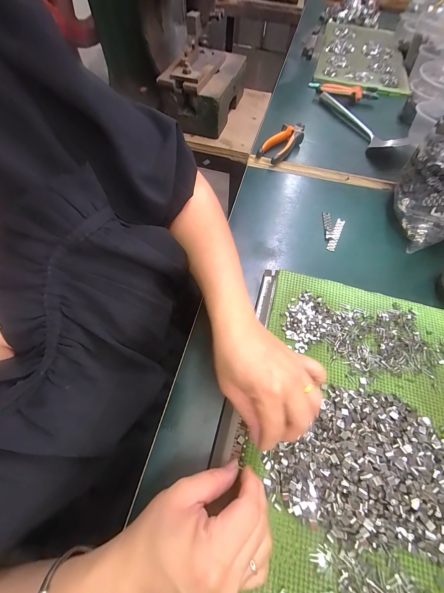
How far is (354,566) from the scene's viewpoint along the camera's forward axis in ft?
0.649

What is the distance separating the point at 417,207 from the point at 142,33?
621mm

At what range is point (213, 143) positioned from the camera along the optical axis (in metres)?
0.525

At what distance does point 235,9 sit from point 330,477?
235.7cm

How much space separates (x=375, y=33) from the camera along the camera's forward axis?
108.0 cm

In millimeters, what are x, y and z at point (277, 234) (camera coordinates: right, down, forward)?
(94, -106, 385)

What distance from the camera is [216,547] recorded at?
0.143m

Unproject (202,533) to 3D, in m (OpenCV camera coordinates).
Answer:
(-0.013, 0.156, 0.149)

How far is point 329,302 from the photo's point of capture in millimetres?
316

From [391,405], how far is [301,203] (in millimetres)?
341

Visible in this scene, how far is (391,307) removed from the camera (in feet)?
1.038

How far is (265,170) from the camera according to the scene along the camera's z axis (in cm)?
47.0

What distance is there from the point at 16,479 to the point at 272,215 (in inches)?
17.31

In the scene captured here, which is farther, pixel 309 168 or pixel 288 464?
pixel 309 168

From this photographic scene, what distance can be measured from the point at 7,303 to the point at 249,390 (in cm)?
18.8

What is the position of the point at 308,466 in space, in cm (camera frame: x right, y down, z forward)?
(8.5, 16.7, 22.2)

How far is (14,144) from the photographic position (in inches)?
5.72

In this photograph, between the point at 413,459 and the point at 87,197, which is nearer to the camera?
the point at 87,197

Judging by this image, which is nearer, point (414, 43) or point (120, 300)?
point (120, 300)

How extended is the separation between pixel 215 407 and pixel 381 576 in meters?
0.198

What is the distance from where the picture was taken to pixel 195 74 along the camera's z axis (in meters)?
0.455

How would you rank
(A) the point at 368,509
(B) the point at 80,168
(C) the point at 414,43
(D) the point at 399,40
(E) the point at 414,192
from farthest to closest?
1. (D) the point at 399,40
2. (C) the point at 414,43
3. (E) the point at 414,192
4. (A) the point at 368,509
5. (B) the point at 80,168

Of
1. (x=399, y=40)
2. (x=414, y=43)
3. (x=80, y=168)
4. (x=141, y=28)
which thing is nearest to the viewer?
(x=80, y=168)
